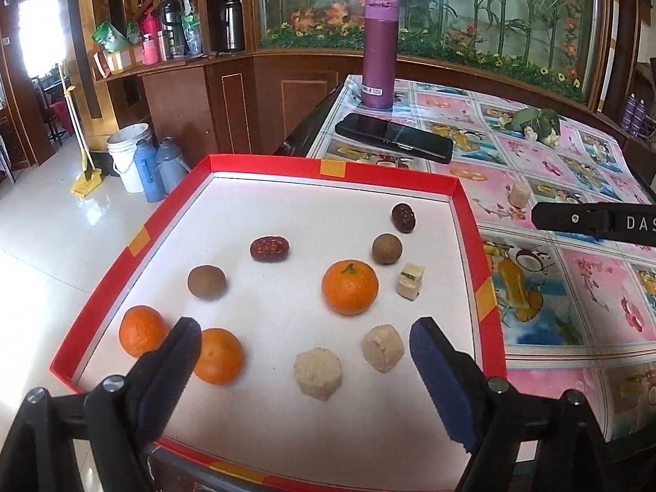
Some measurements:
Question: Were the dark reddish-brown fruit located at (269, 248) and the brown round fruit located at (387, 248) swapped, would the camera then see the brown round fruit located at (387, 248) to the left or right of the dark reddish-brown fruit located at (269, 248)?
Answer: left

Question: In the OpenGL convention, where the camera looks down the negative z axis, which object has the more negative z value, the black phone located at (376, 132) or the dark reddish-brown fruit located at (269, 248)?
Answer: the black phone

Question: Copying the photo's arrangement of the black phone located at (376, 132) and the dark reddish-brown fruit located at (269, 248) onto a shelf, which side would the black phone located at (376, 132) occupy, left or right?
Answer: right

